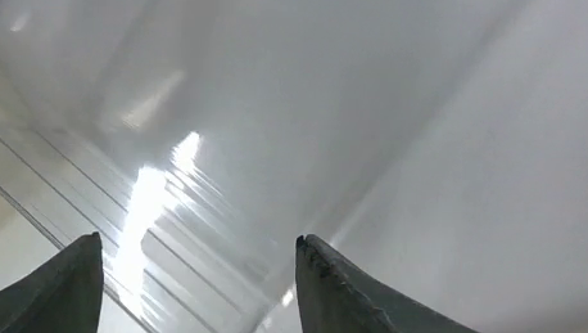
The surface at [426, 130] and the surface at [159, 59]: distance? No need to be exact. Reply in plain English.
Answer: approx 0.13 m
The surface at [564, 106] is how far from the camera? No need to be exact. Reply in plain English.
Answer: Looks like 0.25 m.
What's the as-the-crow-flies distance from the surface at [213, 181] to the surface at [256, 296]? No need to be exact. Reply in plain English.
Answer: Just about 0.06 m.
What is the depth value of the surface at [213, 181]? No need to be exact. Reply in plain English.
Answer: 0.27 m.
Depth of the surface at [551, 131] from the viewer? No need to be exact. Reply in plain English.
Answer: Roughly 0.25 m.
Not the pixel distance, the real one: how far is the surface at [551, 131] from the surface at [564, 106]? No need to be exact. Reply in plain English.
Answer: approx 0.01 m
